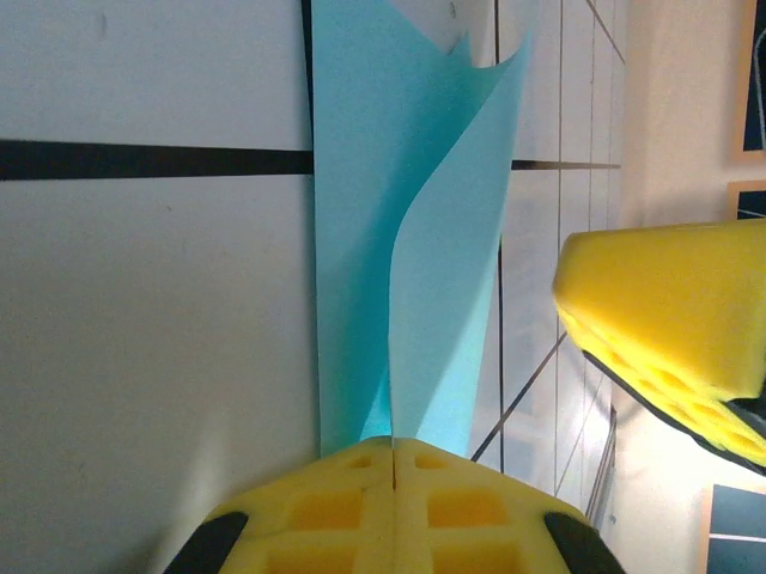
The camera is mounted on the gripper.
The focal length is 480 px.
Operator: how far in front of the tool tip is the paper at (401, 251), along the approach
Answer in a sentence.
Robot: In the pointing direction, the distance still to close between the jaws and the paper at (401, 251) is 3.1 cm.
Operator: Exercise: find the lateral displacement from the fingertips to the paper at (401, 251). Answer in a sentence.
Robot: To be in line with the paper at (401, 251), the fingertips should slide 0.3 cm to the right.
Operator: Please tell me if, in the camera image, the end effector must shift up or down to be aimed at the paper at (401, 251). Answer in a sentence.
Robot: To point straight at the paper at (401, 251), the robot's hand shifts in its camera picture up.
